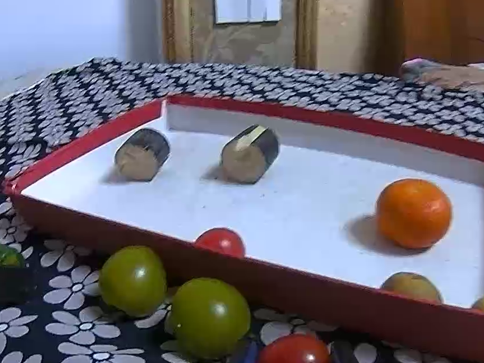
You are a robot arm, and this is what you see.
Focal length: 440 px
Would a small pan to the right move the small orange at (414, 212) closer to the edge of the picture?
no
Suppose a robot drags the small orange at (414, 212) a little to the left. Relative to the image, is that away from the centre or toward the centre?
toward the centre
